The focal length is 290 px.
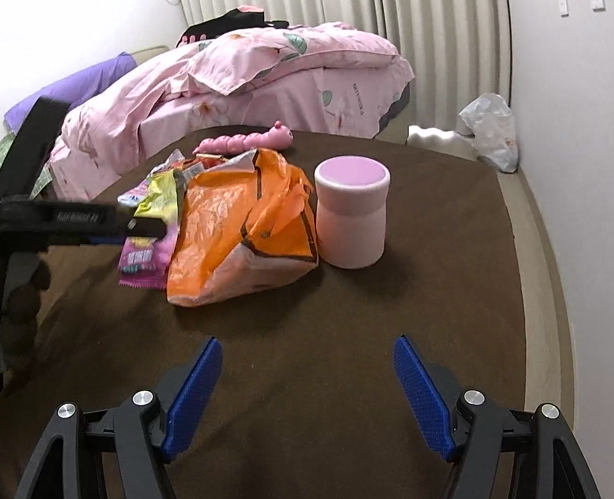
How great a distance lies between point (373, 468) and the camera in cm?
10.3

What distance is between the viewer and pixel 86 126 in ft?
1.757

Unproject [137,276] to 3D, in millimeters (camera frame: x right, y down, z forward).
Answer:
(-136, 20, 203)

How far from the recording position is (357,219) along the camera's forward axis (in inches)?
7.11

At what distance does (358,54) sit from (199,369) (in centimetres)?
70.0

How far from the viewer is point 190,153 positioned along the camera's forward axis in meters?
0.404

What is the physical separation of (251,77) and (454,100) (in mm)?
1844

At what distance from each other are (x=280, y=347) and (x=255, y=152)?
0.180m

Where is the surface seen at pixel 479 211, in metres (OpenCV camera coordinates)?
(0.172, -0.040, 0.250)

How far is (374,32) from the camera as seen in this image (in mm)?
1563

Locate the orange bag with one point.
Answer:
(238, 233)

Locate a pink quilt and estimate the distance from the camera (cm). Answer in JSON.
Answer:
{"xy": [261, 70], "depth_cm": 40.0}

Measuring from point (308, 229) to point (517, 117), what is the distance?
185.5cm

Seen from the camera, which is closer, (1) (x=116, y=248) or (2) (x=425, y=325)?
(2) (x=425, y=325)

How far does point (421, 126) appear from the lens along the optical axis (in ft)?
6.115

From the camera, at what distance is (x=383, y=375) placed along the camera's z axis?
0.142 meters

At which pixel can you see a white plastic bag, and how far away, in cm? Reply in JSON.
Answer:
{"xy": [491, 133], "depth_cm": 125.5}

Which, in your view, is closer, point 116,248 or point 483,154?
point 116,248

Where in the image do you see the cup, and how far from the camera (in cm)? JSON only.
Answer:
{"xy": [352, 214], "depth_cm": 17.9}

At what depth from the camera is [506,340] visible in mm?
144

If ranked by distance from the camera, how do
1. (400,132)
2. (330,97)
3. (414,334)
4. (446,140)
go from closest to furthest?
1. (414,334)
2. (330,97)
3. (400,132)
4. (446,140)
